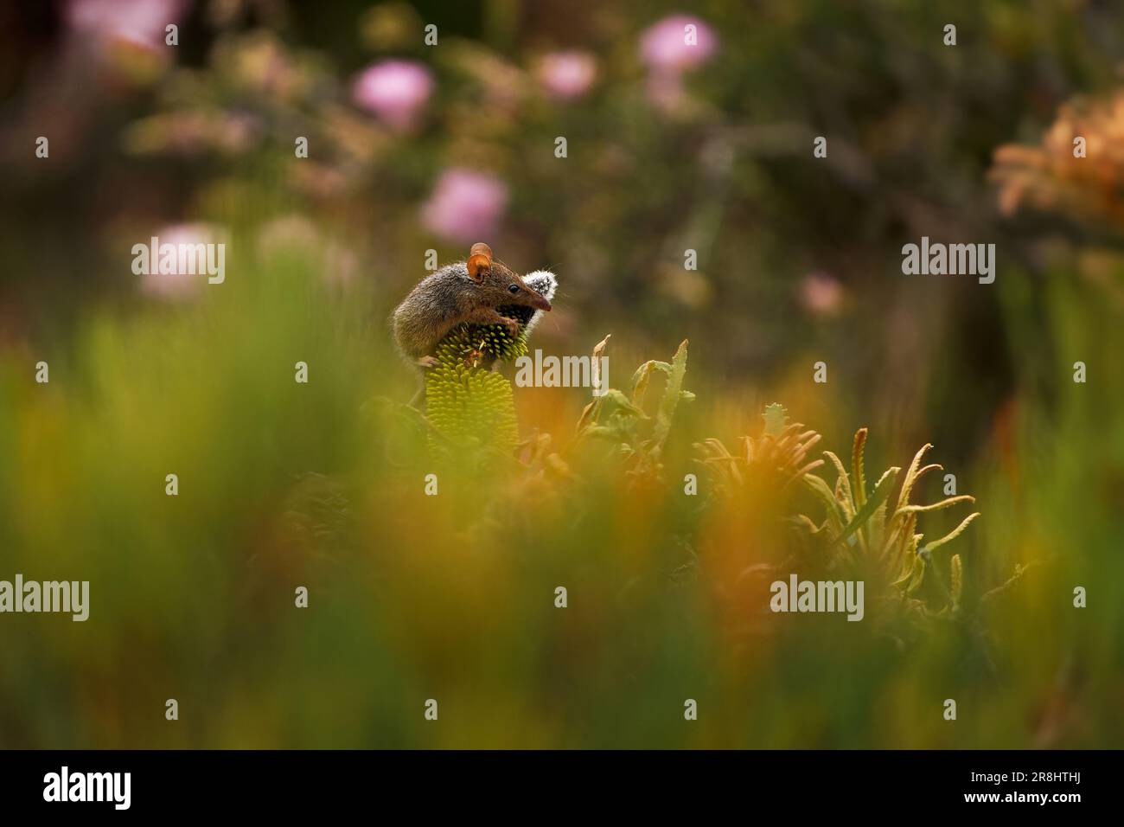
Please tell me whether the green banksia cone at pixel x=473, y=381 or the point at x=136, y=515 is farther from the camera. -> The green banksia cone at pixel x=473, y=381.
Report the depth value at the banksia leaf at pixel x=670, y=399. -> 83.9cm.
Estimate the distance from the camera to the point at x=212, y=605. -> 69.9cm.
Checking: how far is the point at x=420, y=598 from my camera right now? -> 68.8cm.
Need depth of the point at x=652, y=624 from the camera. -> 69.3cm.
